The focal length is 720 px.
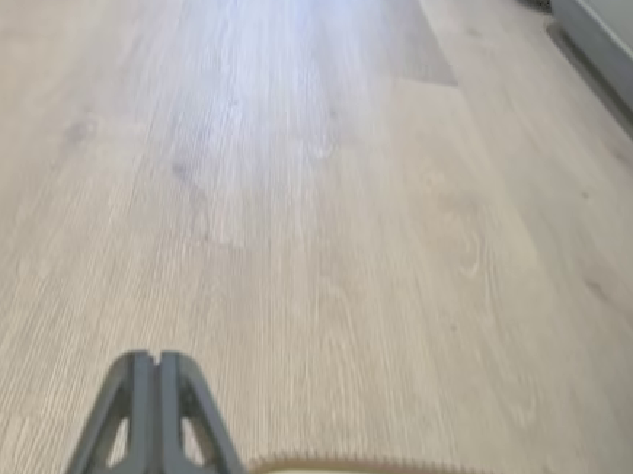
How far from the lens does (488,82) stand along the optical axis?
59.07 inches

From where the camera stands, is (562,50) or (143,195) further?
(562,50)

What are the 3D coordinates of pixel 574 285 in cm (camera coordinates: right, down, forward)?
(32.1, 6.4, 98.4)

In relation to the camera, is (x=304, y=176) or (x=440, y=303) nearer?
(x=440, y=303)

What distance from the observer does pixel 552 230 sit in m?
1.083

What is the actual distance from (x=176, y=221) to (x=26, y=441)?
38.0 cm

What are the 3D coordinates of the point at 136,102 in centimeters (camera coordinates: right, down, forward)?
(-29.4, -22.1, 114.0)

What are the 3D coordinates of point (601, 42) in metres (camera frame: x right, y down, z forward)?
(0.539, -0.374, 1.528)

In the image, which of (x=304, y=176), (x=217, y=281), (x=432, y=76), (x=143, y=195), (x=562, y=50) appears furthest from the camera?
(x=562, y=50)

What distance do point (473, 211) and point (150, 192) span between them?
46.5 cm

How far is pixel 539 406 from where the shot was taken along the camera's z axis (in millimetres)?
785

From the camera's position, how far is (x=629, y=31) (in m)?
1.423

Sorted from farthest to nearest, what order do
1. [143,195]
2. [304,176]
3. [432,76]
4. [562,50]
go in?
[562,50] → [432,76] → [304,176] → [143,195]

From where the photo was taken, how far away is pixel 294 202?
0.995m

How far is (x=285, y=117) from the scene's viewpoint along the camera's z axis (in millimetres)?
1204

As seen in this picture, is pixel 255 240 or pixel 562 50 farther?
pixel 562 50

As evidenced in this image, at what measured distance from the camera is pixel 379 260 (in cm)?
93.1

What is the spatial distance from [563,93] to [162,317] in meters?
1.058

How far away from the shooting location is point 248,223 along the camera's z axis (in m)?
0.936

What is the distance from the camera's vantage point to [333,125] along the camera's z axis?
1.213 meters

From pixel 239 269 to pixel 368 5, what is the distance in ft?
3.556

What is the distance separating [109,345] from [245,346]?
0.471 feet

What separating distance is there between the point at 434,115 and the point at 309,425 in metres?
0.772
